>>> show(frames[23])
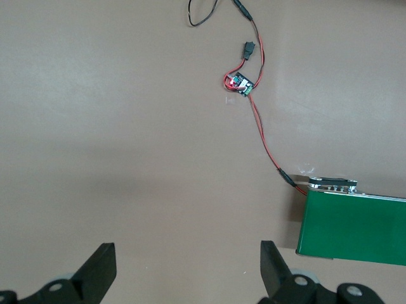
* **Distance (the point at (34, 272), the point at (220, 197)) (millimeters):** 515
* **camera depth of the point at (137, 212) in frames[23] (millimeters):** 604
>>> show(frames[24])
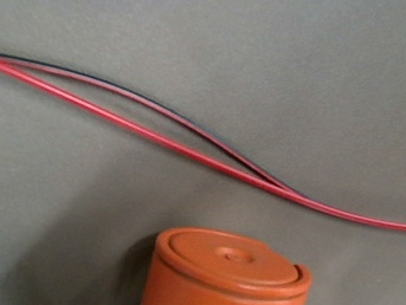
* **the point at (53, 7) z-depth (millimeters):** 131
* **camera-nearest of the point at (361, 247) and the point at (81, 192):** point at (81, 192)
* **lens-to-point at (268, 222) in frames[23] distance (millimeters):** 608
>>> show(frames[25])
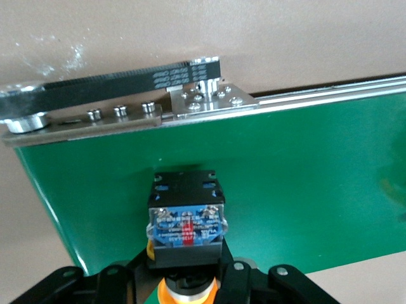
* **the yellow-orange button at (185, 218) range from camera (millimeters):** 113
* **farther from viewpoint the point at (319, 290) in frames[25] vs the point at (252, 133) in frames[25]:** point at (252, 133) in frames[25]
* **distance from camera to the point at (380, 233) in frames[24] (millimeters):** 164
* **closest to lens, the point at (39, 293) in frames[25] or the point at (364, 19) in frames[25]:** point at (39, 293) in frames[25]
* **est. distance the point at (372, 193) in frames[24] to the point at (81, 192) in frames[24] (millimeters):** 99
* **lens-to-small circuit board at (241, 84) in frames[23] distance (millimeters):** 554
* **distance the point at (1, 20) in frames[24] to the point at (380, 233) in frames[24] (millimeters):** 140
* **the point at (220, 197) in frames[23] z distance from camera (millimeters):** 600
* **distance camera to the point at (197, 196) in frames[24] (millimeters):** 147
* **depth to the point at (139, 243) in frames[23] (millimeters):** 615
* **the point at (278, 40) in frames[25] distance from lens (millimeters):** 188
